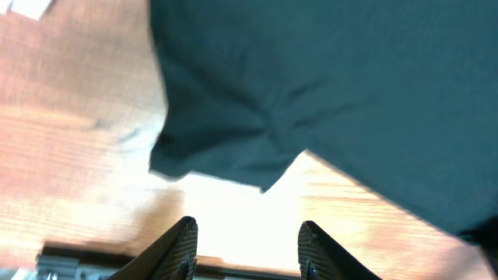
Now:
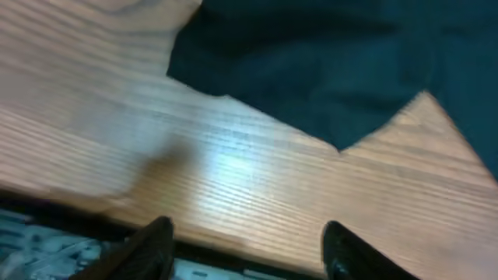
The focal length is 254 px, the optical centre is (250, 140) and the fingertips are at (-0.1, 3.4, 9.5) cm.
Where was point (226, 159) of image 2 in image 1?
[196, 207]
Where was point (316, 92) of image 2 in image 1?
[234, 165]
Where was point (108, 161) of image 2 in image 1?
[121, 220]
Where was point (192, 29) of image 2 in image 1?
[159, 146]
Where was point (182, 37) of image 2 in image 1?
[154, 151]
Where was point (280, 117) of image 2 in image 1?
[222, 176]
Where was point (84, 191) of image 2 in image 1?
[108, 241]
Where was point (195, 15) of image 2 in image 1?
[159, 140]
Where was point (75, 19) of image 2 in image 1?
[96, 150]
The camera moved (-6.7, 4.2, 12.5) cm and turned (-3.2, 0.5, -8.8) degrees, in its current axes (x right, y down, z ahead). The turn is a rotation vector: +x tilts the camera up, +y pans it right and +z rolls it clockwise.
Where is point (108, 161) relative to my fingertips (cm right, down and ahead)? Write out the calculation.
In image 1: (121, 220)
Lens distortion: small
Without the rotation = (121, 220) rotated by (3.2, -0.5, 8.8) degrees = (110, 185)
Parallax in y = 185 − 161 = 24 px
Pixels from centre = 185 − 140 = 45 px
Depth = (focal length × move down − pixels from centre × move ahead) / parallax = (254 × 4.2 − 45 × 12.5) / 24 = (1066.8 − 562.5) / 24 = 504.3 / 24 = 21.0 cm
Right of the camera ≈ -11.9 cm
Down from the camera ≈ 1.7 cm
Offset = (right, down, depth) − fingertips = (-11.9, 1.7, 21.0) − (-0.1, 3.4, 9.5) = (-11.8, -1.7, 11.5) cm
Is that point where the fingertips would close? no
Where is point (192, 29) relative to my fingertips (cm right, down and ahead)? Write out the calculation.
In image 1: (159, 146)
Lens distortion: small
Without the rotation = (159, 146) rotated by (3.2, -0.5, 8.8) degrees = (158, 118)
Parallax in y = 118 − 29 = 89 px
Pixels from centre = 118 − 140 = -22 px
Depth = (focal length × move down − pixels from centre × move ahead) / parallax = (254 × 4.2 − (-22) × 12.5) / 89 = (1066.8 − (-275)) / 89 = 1341.8 / 89 = 15.1 cm
Right of the camera = (x − centre x) × depth / focal length = (192 − 250) × 15.1 / 254 = -3.4 cm
Down from the camera = (y − centre y) × depth / focal length = (29 − 140) × 15.1 / 254 = -6.6 cm
Offset = (right, down, depth) − fingertips = (-3.4, -6.6, 15.1) − (-0.1, 3.4, 9.5) = (-3.3, -10.0, 5.6) cm
Is that point where the fingertips would close? no
